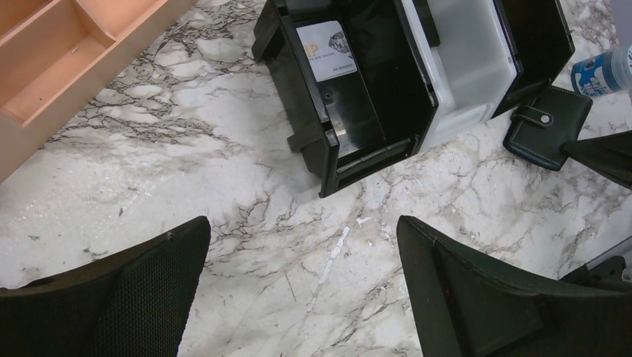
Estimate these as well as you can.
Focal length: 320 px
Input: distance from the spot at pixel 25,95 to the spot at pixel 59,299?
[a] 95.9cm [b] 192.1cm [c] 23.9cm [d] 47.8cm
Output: c
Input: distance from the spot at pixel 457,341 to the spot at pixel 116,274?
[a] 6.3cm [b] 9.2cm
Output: b
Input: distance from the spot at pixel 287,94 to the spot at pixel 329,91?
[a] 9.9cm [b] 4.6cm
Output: b
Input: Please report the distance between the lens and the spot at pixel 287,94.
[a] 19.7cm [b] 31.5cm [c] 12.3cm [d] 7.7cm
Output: b
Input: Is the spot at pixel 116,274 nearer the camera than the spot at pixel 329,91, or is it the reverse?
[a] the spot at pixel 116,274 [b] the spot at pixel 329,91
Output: a
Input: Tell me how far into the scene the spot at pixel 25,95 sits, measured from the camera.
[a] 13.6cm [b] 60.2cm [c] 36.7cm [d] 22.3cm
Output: d
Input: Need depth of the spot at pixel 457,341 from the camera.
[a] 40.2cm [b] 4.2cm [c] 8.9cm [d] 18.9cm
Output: c
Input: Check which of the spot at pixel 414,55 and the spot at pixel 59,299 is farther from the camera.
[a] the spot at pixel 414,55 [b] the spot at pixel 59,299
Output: a
